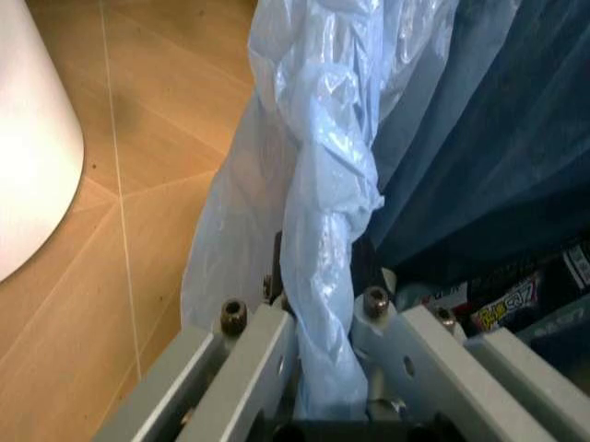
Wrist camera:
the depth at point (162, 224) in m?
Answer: 0.468
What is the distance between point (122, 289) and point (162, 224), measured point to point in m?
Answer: 0.092
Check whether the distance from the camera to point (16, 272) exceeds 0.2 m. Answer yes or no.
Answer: yes
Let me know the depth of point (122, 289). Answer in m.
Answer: 0.420
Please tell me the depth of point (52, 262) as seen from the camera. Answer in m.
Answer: 0.419
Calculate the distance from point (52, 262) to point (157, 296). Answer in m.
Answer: 0.152
